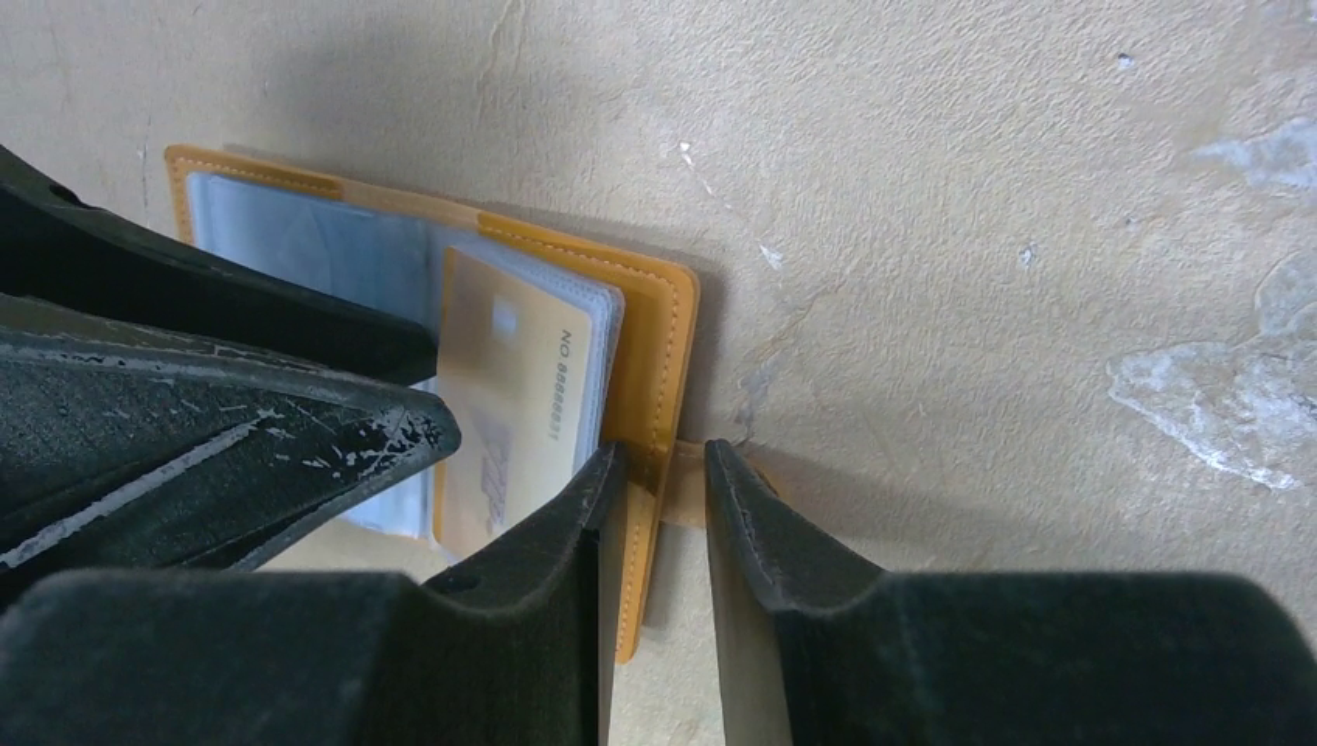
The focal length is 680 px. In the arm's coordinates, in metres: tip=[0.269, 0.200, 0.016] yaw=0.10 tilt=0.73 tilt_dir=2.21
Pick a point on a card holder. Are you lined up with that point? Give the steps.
Card holder: pixel (656, 283)
Where the gripper would land if it went straight down: (669, 449)
Gap right in the image ≈ -0.002 m
Gap up in the image ≈ 0.036 m
Image right, in the arm's axes = (cos(yaw), sin(yaw)) = (cos(0.10), sin(0.10)) = (0.995, 0.100)
Image up, in the arm's axes = (-sin(yaw), cos(yaw)) = (-0.100, 0.995)
Move = gap right * image right + gap up * image up = -0.002 * (0.995, 0.100) + 0.036 * (-0.100, 0.995) = (-0.006, 0.036) m
Goal = tip + move = (0.269, 0.200) + (-0.006, 0.036) = (0.263, 0.236) m
Distance to move = sqrt((-0.006)^2 + 0.036^2) = 0.036 m
Lined up (within 0.02 m)? 0.036 >= 0.02, so no
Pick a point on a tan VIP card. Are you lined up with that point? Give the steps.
Tan VIP card: pixel (514, 333)
Where the gripper would land if it went straight down: (669, 449)
Gap right in the image ≈ -0.035 m
Gap up in the image ≈ 0.025 m
Image right, in the arm's axes = (cos(yaw), sin(yaw)) = (cos(0.10), sin(0.10)) = (0.995, 0.100)
Image up, in the arm's axes = (-sin(yaw), cos(yaw)) = (-0.100, 0.995)
Move = gap right * image right + gap up * image up = -0.035 * (0.995, 0.100) + 0.025 * (-0.100, 0.995) = (-0.037, 0.021) m
Goal = tip + move = (0.269, 0.200) + (-0.037, 0.021) = (0.232, 0.221) m
Distance to move = sqrt((-0.037)^2 + 0.021^2) = 0.043 m
Lined up (within 0.02 m)? 0.043 >= 0.02, so no
